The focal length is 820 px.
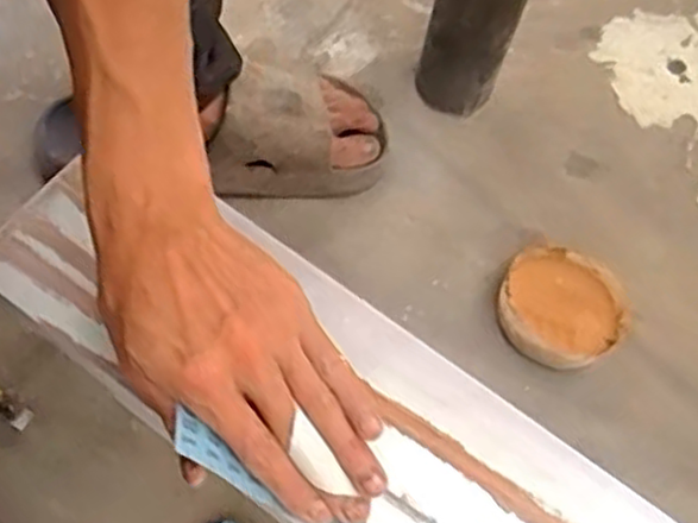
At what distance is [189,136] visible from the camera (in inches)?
15.19

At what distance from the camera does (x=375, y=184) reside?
704 millimetres

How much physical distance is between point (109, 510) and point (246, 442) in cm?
24.2

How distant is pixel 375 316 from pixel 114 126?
6.68 inches

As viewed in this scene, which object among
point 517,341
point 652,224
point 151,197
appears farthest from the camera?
point 652,224

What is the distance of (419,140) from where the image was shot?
0.738m

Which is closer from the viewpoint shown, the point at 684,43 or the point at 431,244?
the point at 431,244

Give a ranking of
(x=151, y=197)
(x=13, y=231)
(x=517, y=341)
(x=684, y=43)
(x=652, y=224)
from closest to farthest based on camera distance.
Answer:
(x=151, y=197) → (x=13, y=231) → (x=517, y=341) → (x=652, y=224) → (x=684, y=43)

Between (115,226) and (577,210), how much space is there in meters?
0.457

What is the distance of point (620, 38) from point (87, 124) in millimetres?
592

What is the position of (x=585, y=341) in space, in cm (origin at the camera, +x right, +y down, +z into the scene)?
(18.5, 6.5, 65.1)

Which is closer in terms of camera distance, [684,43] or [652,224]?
[652,224]

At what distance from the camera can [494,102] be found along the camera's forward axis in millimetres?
769

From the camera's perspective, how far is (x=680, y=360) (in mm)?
654

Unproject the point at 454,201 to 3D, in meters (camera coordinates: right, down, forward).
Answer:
(0.088, -0.048, 0.714)

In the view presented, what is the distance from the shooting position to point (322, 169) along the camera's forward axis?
0.683 metres

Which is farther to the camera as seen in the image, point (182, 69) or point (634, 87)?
point (634, 87)

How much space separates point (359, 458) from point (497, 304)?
28.5 cm

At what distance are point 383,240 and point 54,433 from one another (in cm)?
29.8

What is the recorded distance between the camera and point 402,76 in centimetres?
76.7

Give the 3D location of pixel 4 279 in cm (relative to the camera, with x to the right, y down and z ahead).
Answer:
(-18.9, 1.1, 44.5)

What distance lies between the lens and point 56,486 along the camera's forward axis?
57.1 cm

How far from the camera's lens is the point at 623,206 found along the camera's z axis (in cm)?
72.5
